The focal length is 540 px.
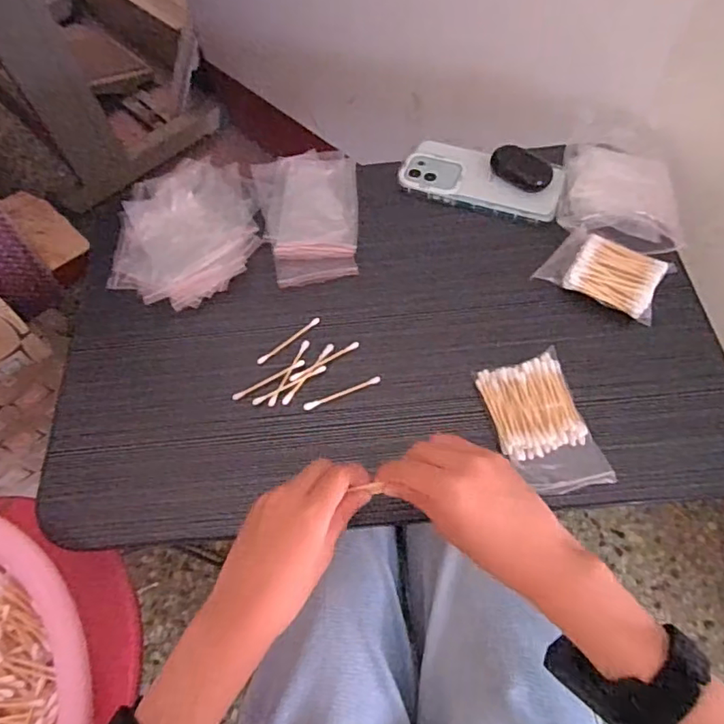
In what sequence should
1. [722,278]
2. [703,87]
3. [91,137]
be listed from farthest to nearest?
[91,137]
[722,278]
[703,87]

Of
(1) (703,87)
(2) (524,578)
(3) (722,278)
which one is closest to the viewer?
(2) (524,578)

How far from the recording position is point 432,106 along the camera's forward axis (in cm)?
82.0

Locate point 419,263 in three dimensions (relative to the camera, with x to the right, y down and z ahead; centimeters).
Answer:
(5.7, -9.7, 53.6)

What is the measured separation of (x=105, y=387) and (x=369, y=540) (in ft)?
0.888

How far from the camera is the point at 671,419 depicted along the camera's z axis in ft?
1.485

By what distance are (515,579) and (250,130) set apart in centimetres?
130.2

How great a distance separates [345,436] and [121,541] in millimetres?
195

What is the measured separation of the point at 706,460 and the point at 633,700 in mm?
213

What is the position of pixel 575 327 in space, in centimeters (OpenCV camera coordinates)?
(19.0, -3.1, 48.8)

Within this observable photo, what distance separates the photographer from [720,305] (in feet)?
2.291

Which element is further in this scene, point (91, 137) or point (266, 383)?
point (91, 137)

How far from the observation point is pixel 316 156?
23.42 inches

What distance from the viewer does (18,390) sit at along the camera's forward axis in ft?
2.345

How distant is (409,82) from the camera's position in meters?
0.827

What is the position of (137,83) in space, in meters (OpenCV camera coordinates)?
(-0.600, -0.743, 1.421)

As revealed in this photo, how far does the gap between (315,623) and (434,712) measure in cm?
12.4

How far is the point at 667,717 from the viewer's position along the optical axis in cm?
29.1

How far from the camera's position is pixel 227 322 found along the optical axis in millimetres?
516

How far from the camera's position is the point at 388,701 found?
0.428 metres

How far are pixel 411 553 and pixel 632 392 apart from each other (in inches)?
9.30

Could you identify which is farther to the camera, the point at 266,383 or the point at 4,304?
the point at 4,304

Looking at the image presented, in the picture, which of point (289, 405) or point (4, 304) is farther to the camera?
point (4, 304)
